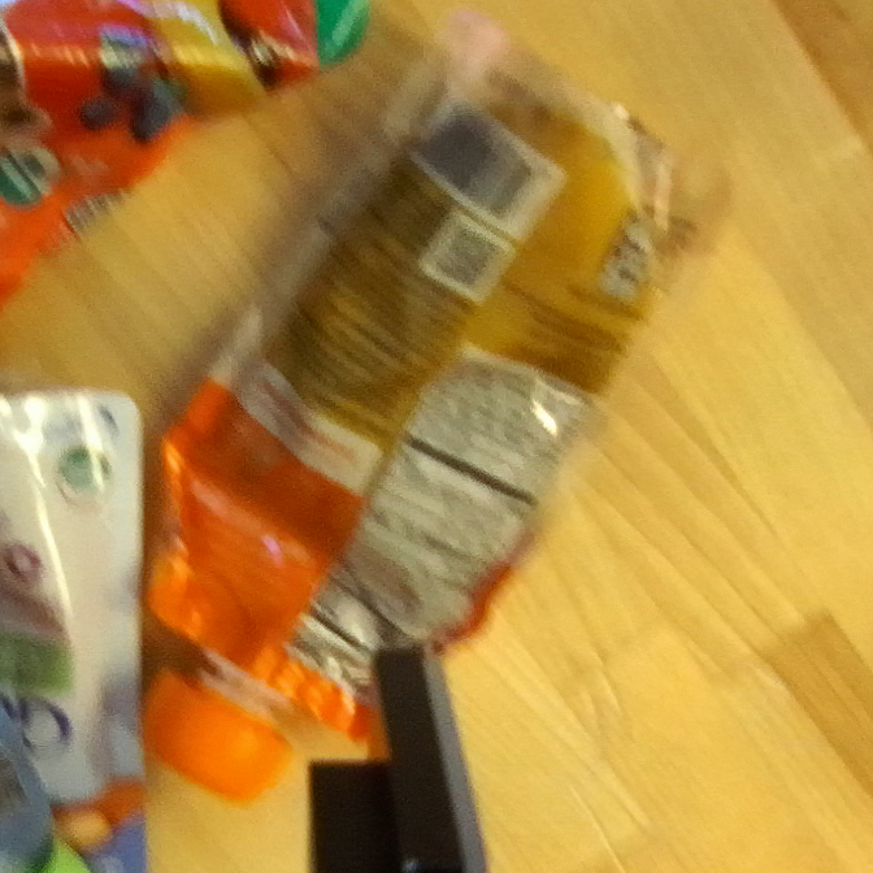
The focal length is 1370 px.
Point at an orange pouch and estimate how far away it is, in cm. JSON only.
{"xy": [382, 425], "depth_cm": 27.2}
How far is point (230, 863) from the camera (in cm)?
31.7
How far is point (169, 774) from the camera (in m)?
0.314
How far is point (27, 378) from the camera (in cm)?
29.8
